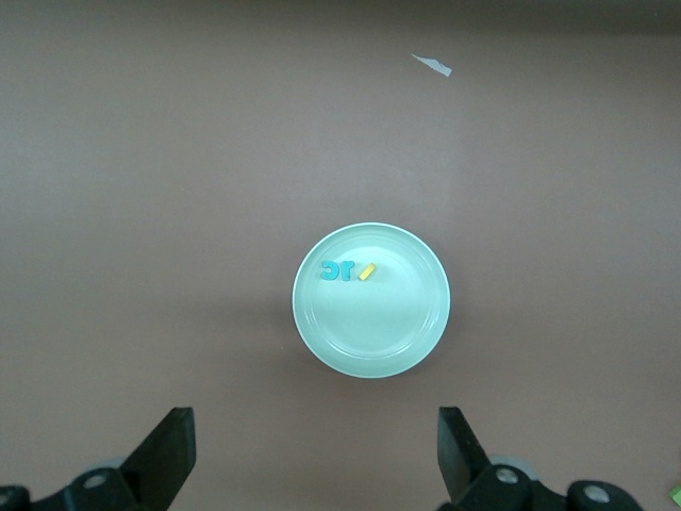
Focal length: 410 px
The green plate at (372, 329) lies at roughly five hundred thirty-nine millimetres from the camera.
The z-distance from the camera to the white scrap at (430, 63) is five hundred twenty-two millimetres.
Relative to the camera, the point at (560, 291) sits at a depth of five hundred thirty-five millimetres.
